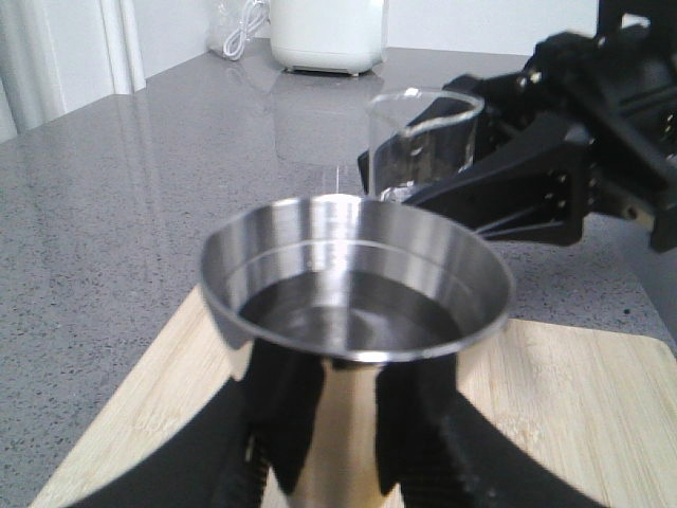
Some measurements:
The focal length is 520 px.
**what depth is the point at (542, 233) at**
About 216 mm.

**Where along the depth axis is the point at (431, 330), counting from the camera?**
About 93 mm.

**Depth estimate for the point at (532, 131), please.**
About 207 mm.

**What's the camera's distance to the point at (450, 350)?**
About 63 mm.

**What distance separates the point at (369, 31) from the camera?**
About 892 mm.

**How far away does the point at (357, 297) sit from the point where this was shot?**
About 98 mm.

